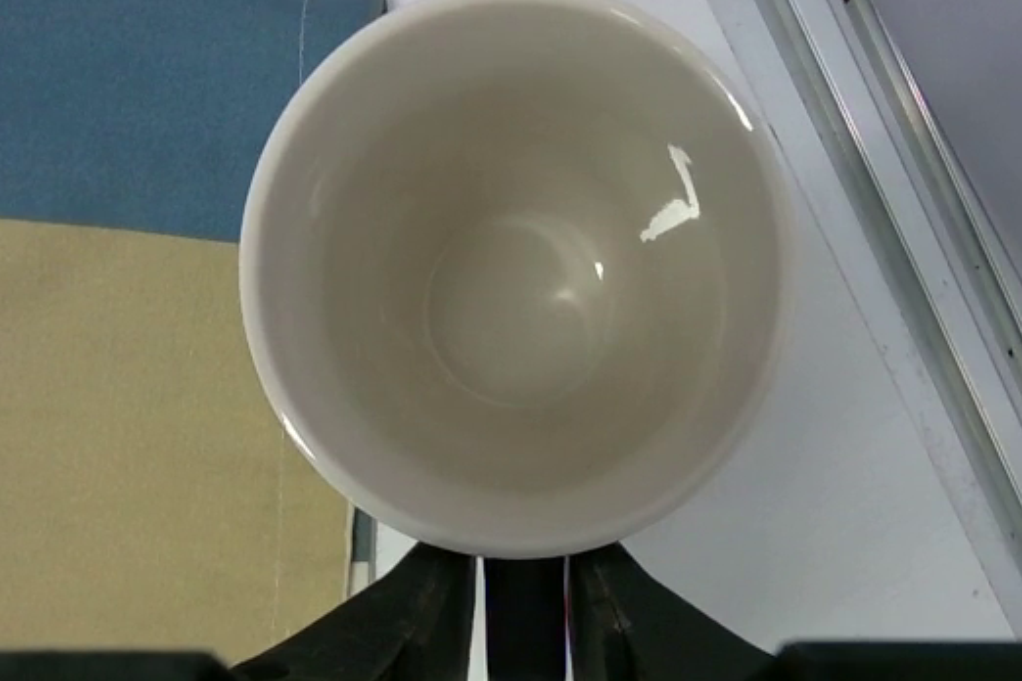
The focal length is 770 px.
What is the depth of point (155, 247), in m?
0.205
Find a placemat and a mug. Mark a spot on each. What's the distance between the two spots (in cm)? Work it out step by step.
Placemat: pixel (104, 490), depth: about 20.9 cm
Mug: pixel (517, 216), depth: about 15.1 cm
Gap across the image: about 12.7 cm
Depth gap = 20.9 - 15.1 = 5.8 cm
Distance = sqrt(gap across the image^2 + depth gap^2) = sqrt(12.7^2 + 5.8^2) = 14.0 cm
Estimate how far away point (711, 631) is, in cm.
8.7
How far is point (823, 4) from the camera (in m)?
0.219
